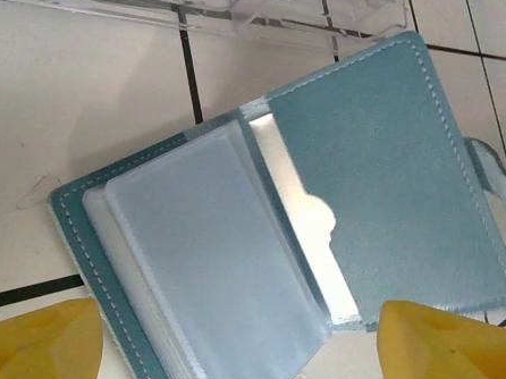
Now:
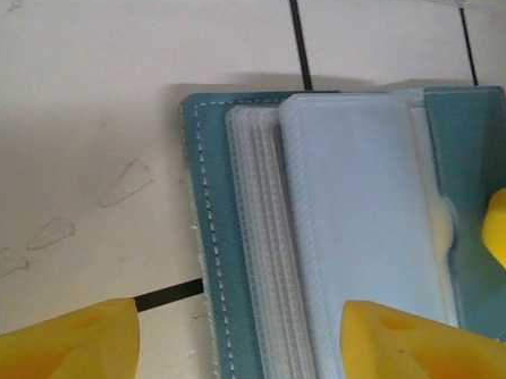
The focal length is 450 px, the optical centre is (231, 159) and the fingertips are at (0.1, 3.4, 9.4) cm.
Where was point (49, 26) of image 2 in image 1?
out of view
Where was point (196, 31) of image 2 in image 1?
[102, 74]
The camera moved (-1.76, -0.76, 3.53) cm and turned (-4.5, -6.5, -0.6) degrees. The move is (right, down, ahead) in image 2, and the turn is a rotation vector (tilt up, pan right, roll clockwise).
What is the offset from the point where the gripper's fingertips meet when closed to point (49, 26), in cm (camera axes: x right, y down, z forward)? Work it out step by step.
Same point in image 1: out of view, so can't triangulate
Estimated depth ~ 10.6 cm
Right of the camera = (x - centre x) * depth / focal length = (49 - 231) * 10.6 / 450 = -4.3 cm
Down from the camera = (y - centre y) * depth / focal length = (26 - 159) * 10.6 / 450 = -3.1 cm
From the fingertips = (right, down, depth) - fingertips = (-4.3, -3.1, 10.6) - (0.1, 3.4, 9.4) = (-4.4, -6.5, 1.2) cm
If I closed now, would that point be between the fingertips? no
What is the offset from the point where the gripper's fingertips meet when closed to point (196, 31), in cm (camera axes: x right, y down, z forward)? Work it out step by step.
Same point in image 1: (102, 74)
Lens distortion: small
Corrected for the turn = (102, 74) rotated by (4.5, 6.5, 0.6) degrees = (155, 38)
Disparity in x = 155 - 196 = -41 px
Pixels from centre = 155 - 231 = -76 px
Depth = (focal length * move right - pixels from centre * move ahead) / disparity = (450 * (-1.76) - (-76) * 3.53) / (-41) = (-792 - (-268.28)) / (-41) = -523.72 / (-41) = 12.8 cm
Right of the camera = (x - centre x) * depth / focal length = (196 - 231) * 12.8 / 450 = -1.0 cm
Down from the camera = (y - centre y) * depth / focal length = (31 - 159) * 12.8 / 450 = -3.6 cm
From the fingertips = (right, down, depth) - fingertips = (-1.0, -3.6, 12.8) - (0.1, 3.4, 9.4) = (-1.1, -7.0, 3.4) cm
If I closed now, would that point be between the fingertips? no
